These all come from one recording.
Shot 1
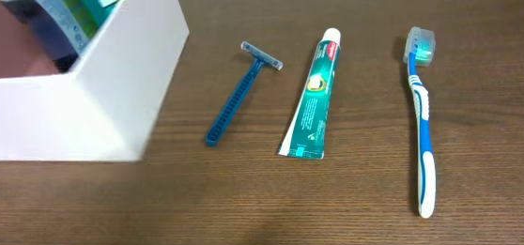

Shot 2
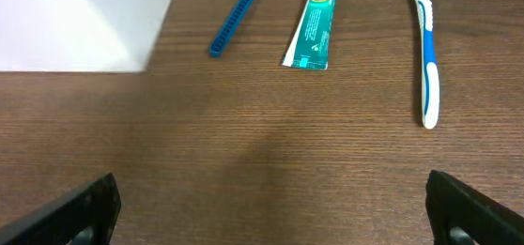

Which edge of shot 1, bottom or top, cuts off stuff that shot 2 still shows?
Bottom.
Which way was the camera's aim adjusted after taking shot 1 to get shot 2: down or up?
Down.
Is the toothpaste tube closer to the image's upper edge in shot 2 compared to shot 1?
Yes.
